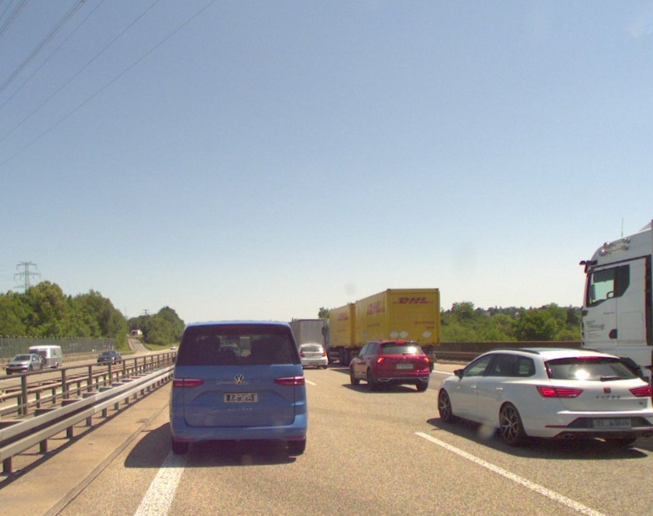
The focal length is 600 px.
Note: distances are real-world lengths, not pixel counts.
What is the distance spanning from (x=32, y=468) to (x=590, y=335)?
11.3m

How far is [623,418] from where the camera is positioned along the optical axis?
27.3 ft

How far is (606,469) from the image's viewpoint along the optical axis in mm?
7386

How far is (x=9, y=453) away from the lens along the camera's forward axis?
5224 mm

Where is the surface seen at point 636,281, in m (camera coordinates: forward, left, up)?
(12.12, -5.52, -0.52)

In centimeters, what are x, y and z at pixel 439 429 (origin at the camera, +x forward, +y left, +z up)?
(1052, -189, -297)

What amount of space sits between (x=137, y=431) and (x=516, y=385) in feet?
19.9

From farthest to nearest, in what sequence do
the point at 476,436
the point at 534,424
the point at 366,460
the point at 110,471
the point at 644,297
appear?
1. the point at 644,297
2. the point at 476,436
3. the point at 534,424
4. the point at 366,460
5. the point at 110,471

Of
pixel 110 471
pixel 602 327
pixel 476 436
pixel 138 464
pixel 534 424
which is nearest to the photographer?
pixel 110 471

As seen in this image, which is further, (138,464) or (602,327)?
(602,327)

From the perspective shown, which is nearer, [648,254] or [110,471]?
[110,471]

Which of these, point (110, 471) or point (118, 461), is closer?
point (110, 471)

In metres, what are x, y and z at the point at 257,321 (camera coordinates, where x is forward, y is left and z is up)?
(7.87, 0.96, -0.84)

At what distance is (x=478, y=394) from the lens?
10214 mm

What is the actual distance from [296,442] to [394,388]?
12.6m

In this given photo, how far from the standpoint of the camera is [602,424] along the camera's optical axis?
8.23 metres

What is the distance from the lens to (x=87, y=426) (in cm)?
982

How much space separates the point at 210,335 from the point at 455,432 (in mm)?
4905

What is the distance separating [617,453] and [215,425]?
541cm

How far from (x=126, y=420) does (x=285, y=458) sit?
459 cm

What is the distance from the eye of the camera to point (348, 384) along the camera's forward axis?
21.7 m

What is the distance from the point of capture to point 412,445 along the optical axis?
886 centimetres

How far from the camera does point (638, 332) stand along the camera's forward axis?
11.9m
